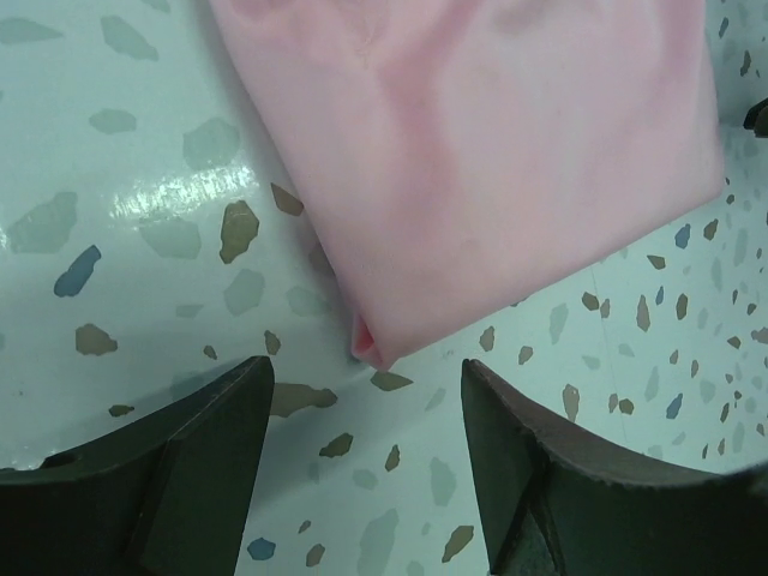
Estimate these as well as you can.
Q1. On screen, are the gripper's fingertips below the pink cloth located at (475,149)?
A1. Yes.

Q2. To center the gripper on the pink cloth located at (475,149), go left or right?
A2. Going by the photo, right.

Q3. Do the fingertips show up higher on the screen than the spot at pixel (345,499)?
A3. Yes.

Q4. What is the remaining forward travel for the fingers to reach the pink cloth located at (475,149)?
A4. Around 7.0 cm to go.

